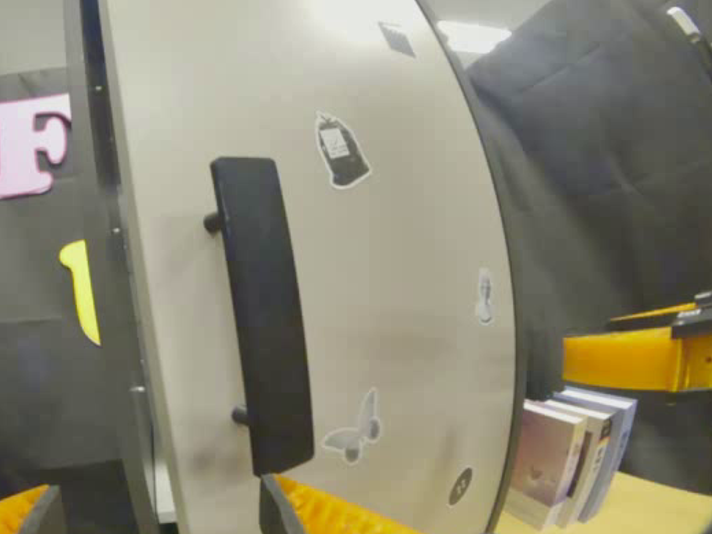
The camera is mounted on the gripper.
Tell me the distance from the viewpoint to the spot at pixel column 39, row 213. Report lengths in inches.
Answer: 31.9 inches.
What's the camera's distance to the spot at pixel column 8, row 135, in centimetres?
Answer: 80.6 centimetres.
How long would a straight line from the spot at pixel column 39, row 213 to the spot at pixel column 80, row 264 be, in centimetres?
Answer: 18.2 centimetres.
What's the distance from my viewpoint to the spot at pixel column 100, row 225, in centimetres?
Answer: 26.9 centimetres.
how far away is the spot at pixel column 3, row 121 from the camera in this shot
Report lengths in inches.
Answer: 31.6 inches.
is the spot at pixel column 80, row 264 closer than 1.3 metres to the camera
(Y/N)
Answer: Y.
